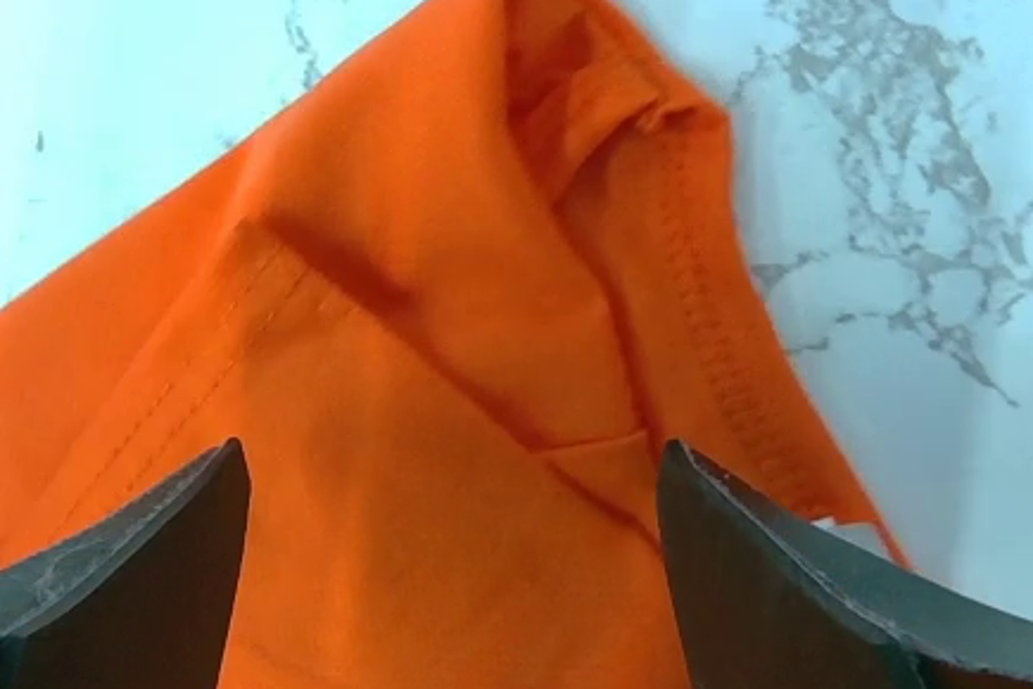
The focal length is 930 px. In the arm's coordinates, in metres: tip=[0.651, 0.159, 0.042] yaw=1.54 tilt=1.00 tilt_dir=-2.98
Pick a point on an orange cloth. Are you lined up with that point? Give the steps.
Orange cloth: pixel (457, 291)
Spot straight below the gripper: (472, 469)
Error right in the image ≈ -0.001 m
Error up in the image ≈ 0.031 m
Image right, in the arm's axes = (cos(yaw), sin(yaw)) = (cos(1.54), sin(1.54)) = (0.031, 1.000)
Image up, in the arm's axes = (-sin(yaw), cos(yaw)) = (-1.000, 0.031)
Move = error right × image right + error up × image up = -0.001 × (0.031, 1.000) + 0.031 × (-1.000, 0.031) = (-0.031, 0.000) m
Goal = tip + move = (0.651, 0.159) + (-0.031, 0.000) = (0.620, 0.159) m
Distance to move = √((-0.031)² + 0.000²) = 0.031 m
Lined up (within 0.02 m)? 0.031 ≥ 0.02, so no
